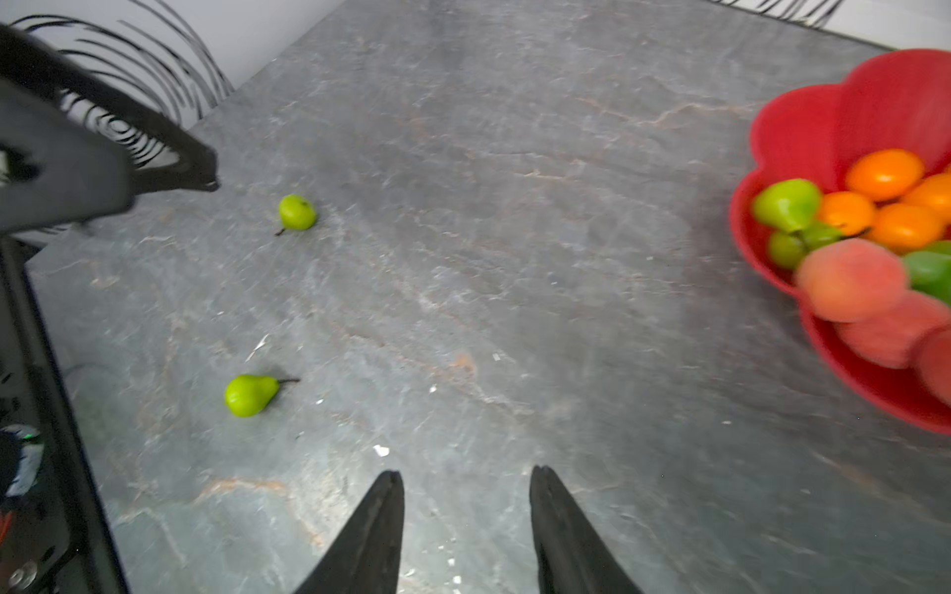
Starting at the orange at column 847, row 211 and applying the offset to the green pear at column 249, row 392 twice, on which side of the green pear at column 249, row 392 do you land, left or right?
left
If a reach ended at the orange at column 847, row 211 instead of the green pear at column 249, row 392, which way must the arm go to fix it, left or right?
left
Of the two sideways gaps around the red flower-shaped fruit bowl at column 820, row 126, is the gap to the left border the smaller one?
no
